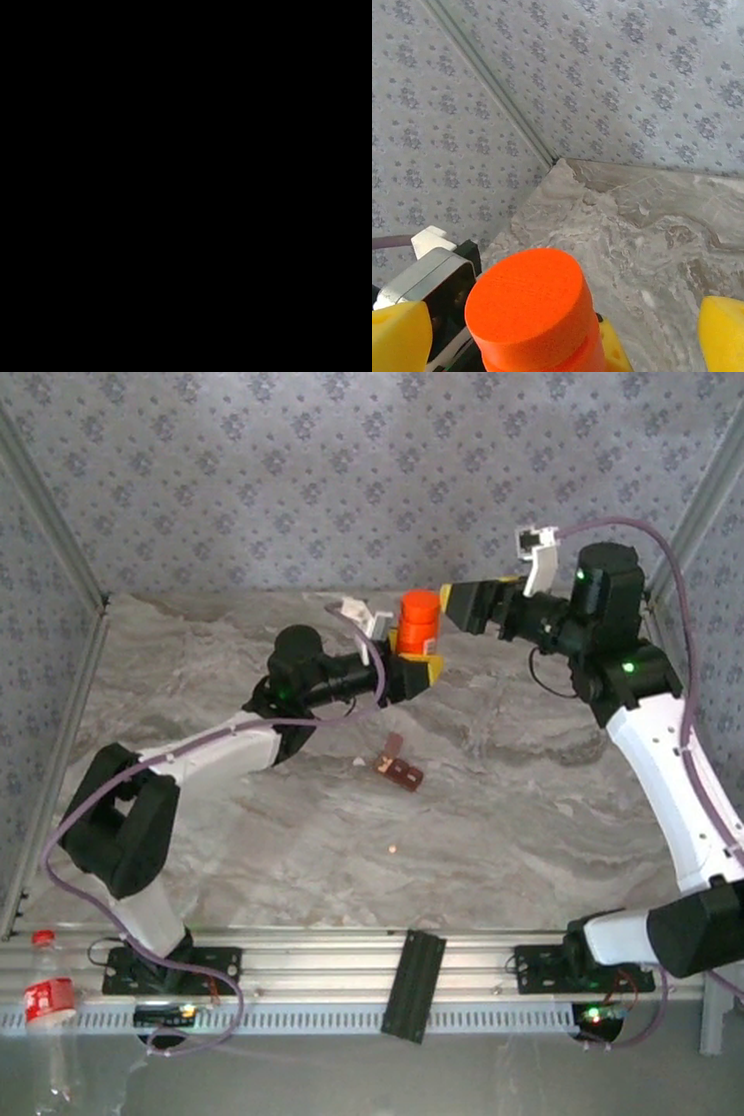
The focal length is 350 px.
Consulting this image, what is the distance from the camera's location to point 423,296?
0.156 m

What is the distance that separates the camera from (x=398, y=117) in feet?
2.410

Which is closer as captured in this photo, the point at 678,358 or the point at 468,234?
the point at 678,358

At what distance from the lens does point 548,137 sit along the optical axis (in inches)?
36.58

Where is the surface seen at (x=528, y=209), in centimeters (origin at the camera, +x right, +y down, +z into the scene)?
(-7.4, 5.9, 85.6)

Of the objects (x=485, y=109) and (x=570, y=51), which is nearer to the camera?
(x=570, y=51)

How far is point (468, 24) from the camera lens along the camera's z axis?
75.2 centimetres

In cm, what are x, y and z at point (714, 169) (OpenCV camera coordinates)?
(29.0, -3.0, 63.5)

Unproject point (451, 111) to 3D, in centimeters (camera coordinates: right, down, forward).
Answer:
(-24.9, -17.3, 80.4)

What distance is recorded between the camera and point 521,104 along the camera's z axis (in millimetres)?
881

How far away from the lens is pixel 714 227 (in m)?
0.549

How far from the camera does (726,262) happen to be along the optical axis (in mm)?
499

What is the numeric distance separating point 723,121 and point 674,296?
281mm

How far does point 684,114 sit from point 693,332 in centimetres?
33.9

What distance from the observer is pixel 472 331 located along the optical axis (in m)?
0.128

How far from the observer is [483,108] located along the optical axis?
0.854m

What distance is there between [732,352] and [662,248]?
1.703ft

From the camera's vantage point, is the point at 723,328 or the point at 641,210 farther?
the point at 641,210

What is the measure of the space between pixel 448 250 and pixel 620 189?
58.1 cm

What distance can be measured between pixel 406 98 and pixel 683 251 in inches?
24.85

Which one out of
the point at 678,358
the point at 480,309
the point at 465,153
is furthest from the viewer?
the point at 465,153

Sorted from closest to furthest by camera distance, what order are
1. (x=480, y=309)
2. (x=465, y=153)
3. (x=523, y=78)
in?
(x=480, y=309) < (x=523, y=78) < (x=465, y=153)

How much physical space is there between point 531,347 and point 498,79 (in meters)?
0.808
